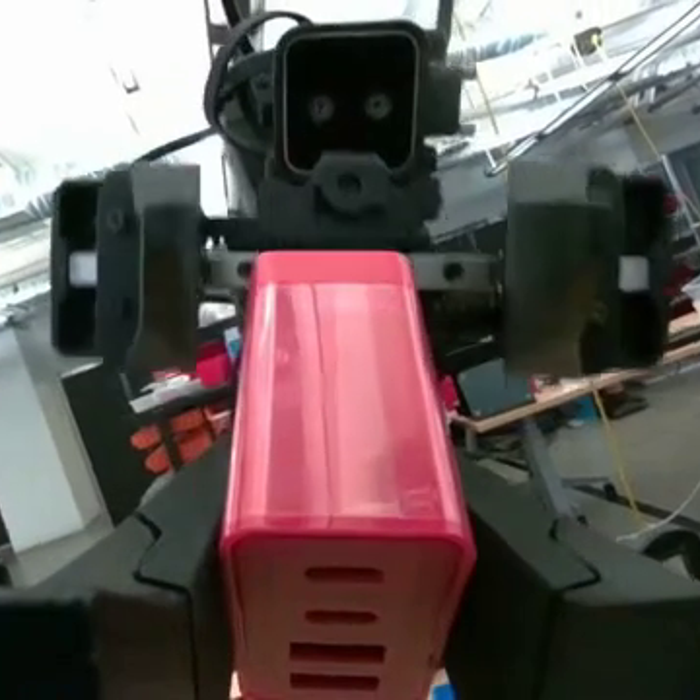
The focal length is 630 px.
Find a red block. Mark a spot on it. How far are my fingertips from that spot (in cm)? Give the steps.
Where the fingertips would meet: pixel (321, 461), depth ≈ 10.9 cm
Red block: pixel (341, 438), depth ≈ 7.6 cm
Ahead = object depth - fingertip depth = 7.6 - 10.9 = -3.3 cm
Right of the fingertips ≈ -0.1 cm
Down from the fingertips ≈ -0.8 cm
Distance = √(ahead² + right² + down²) = √((-3.3)² + (-0.1)² + (-0.8)²) = 3.4 cm
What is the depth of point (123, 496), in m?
4.57
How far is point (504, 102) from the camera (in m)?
4.56
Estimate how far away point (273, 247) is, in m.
0.20
